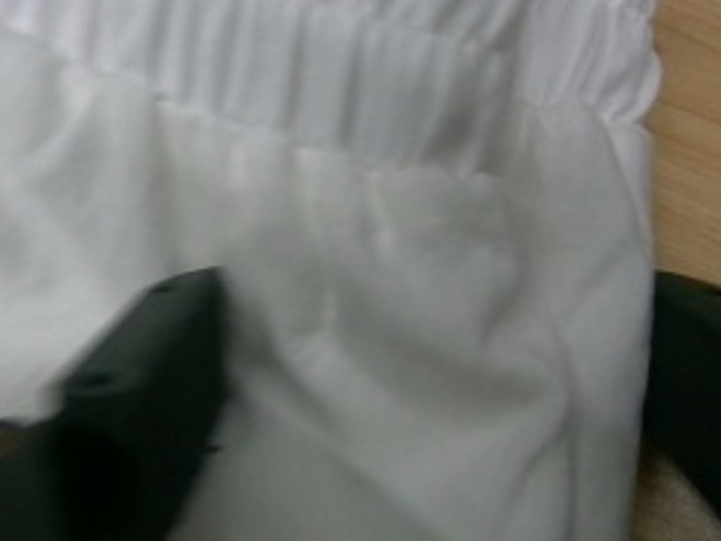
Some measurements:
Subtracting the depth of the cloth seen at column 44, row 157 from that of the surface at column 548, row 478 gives -3.2cm.
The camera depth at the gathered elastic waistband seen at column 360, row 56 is 11.6cm.
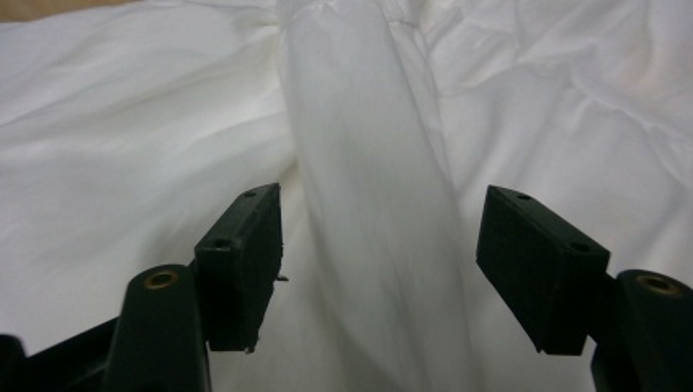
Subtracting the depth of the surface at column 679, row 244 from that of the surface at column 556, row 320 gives -8.7cm.
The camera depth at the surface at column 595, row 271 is 6.7cm.
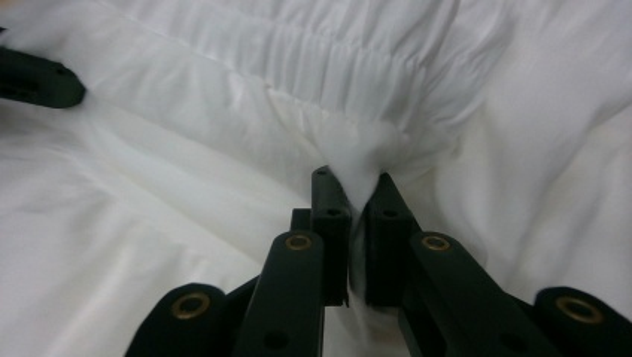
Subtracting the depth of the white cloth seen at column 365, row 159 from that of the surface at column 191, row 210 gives 3.2cm.
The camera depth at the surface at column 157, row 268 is 12.0cm.
